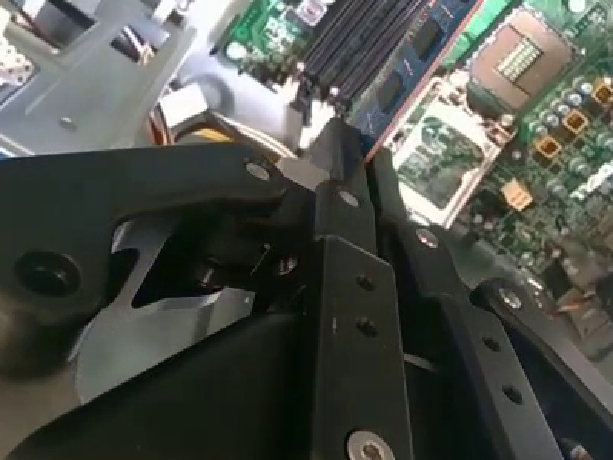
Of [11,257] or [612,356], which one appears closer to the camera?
[11,257]

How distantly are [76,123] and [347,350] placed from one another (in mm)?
137

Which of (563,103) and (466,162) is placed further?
(466,162)

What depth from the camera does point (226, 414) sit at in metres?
0.07

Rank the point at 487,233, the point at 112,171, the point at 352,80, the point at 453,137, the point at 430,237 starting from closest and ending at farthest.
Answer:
the point at 112,171, the point at 430,237, the point at 352,80, the point at 453,137, the point at 487,233

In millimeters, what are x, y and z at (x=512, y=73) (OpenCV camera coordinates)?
(101, -77, 288)

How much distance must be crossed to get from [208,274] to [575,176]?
270 millimetres

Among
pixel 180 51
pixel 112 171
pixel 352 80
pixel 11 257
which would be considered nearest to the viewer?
pixel 11 257

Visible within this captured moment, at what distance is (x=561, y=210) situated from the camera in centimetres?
33.4

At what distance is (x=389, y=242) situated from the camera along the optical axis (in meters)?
0.12

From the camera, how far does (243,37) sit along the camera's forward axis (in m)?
0.28

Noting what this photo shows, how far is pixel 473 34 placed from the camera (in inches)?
10.97

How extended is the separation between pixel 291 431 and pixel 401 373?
0.02 m

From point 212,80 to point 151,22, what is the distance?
0.04 m

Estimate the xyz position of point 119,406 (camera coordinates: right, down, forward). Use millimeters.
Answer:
(-19, 18, 66)

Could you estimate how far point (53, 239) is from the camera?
0.07 m

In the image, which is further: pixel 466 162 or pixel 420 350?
pixel 466 162

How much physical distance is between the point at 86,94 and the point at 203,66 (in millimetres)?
112

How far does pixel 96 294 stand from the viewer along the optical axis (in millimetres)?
71

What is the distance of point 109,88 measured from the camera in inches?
8.22

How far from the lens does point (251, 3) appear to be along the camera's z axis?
273 millimetres

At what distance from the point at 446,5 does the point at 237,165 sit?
7.0 centimetres

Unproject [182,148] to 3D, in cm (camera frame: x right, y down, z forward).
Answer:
(-2.2, -1.4, 10.6)
